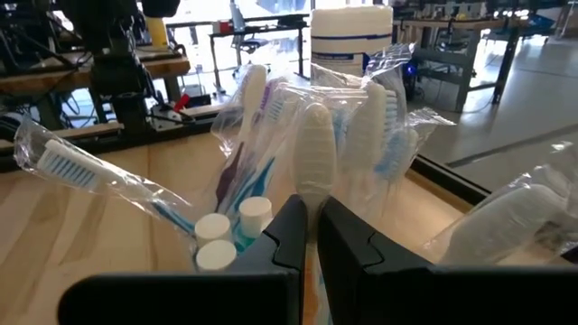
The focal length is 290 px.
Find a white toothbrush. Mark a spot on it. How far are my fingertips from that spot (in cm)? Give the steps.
Where the fingertips would meet: pixel (316, 209), depth ≈ 10.9 cm
White toothbrush: pixel (313, 153), depth ≈ 9.8 cm
Ahead = object depth − fingertip depth = 9.8 − 10.9 = -1.1 cm
Right of the fingertips ≈ -0.2 cm
Down from the fingertips ≈ -2.0 cm
Distance = √(ahead² + right² + down²) = √((-1.1)² + (-0.2)² + (-2.0)²) = 2.3 cm
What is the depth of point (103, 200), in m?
0.390
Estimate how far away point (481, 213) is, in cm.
10.3
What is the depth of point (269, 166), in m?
0.205
